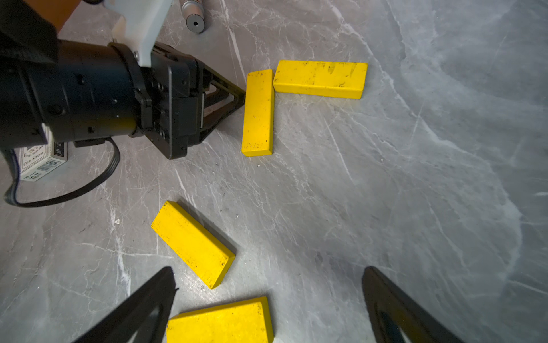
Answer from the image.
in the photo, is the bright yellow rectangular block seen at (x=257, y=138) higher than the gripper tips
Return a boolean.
true

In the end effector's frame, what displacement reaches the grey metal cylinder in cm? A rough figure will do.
11 to the left, then 14 up, then 26 forward

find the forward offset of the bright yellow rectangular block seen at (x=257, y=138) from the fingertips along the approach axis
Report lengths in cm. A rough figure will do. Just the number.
12

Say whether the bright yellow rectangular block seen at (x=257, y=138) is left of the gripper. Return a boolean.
true

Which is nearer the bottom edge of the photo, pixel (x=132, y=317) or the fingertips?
pixel (x=132, y=317)

